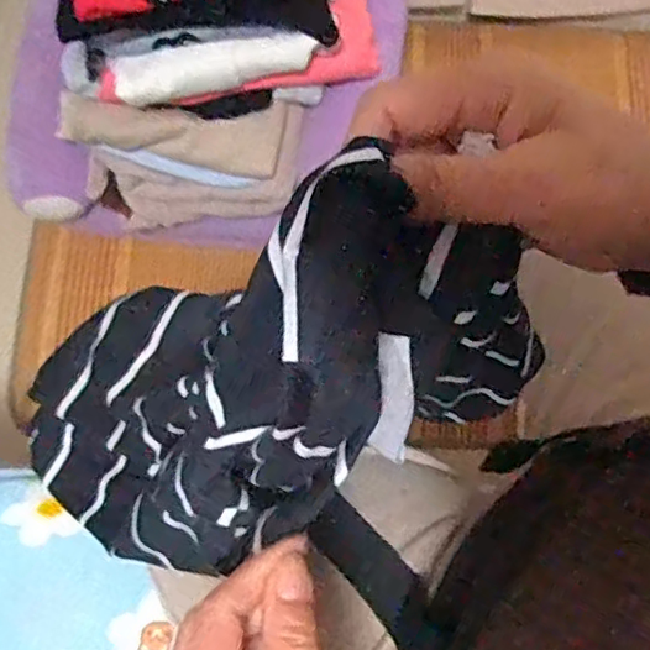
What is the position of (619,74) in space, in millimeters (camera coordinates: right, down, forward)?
(550, -467, 1369)

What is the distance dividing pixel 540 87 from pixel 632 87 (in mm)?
1292

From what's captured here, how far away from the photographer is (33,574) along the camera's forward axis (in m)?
0.521

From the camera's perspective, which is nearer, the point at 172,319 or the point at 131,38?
the point at 172,319

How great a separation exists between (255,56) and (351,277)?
70.9cm

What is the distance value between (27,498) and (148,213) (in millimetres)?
560

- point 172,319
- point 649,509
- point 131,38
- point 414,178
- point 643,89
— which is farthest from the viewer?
point 643,89

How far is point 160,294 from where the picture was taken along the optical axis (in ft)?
1.757

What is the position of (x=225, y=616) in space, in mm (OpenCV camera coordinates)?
(-37, 109, 269)

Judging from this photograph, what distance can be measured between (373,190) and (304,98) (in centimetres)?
80.3

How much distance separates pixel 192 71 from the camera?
0.871 m

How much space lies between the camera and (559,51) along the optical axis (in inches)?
54.30

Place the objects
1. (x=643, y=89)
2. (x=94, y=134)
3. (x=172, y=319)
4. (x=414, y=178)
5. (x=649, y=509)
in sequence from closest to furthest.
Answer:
1. (x=414, y=178)
2. (x=649, y=509)
3. (x=172, y=319)
4. (x=94, y=134)
5. (x=643, y=89)

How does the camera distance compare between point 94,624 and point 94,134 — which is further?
point 94,134

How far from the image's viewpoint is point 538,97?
0.768 ft

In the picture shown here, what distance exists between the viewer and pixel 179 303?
51.4 centimetres

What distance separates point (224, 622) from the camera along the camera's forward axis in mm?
268

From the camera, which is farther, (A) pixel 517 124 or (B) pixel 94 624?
(B) pixel 94 624

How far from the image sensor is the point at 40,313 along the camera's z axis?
120.0 cm

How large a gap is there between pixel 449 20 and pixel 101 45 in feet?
2.374

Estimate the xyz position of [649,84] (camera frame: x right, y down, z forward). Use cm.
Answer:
(60.1, -44.5, 135.9)

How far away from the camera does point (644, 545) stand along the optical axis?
12.93 inches

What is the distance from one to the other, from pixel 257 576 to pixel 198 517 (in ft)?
0.232
